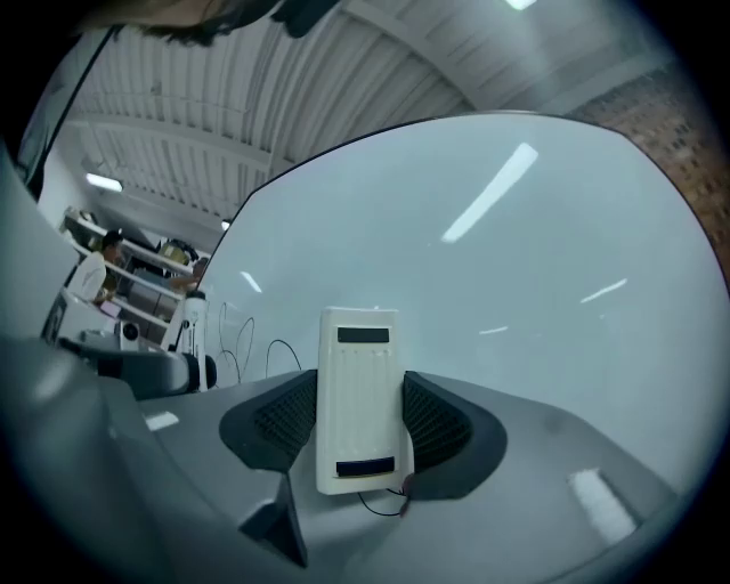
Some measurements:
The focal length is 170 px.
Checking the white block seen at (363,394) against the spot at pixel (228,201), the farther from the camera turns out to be the spot at pixel (228,201).
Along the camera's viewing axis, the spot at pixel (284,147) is 1.319 m out.
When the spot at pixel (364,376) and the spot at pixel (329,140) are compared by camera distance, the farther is the spot at pixel (329,140).
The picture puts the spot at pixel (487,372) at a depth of 0.092 m.
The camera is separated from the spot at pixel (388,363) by 0.093 m.
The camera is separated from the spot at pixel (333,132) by 1.186 m.
